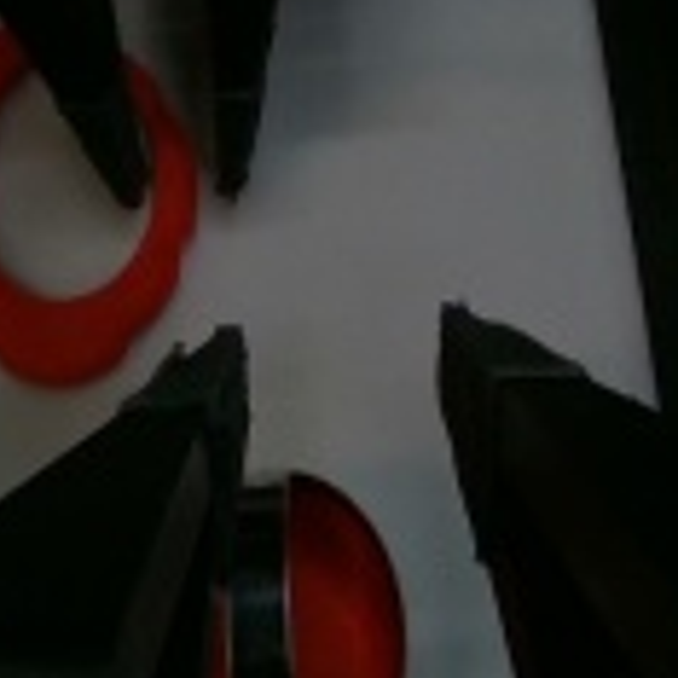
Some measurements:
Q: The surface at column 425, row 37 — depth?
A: 24.3 cm
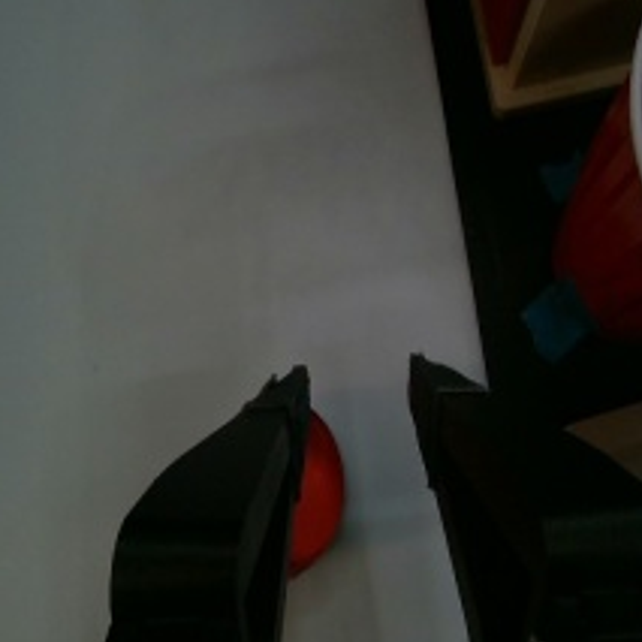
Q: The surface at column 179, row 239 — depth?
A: 23.5 cm
